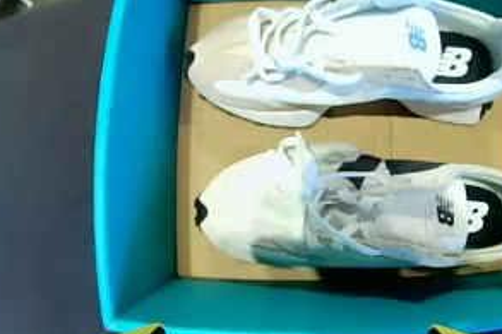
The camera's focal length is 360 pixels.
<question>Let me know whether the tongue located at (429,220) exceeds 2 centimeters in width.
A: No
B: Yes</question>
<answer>B</answer>
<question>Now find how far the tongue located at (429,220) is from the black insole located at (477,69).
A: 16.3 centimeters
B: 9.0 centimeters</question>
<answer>A</answer>
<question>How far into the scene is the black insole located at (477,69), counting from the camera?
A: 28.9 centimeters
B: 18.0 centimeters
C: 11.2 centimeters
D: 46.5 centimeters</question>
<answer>A</answer>
